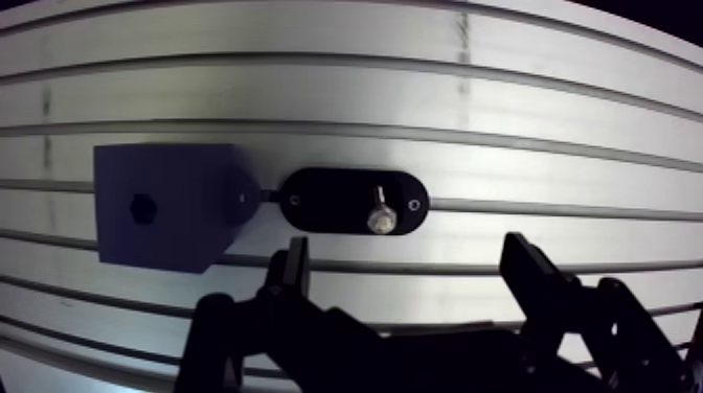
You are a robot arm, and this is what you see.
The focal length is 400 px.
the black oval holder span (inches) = 4.3
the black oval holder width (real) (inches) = 1.8
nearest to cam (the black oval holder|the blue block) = blue block
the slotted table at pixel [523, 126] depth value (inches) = 10.9
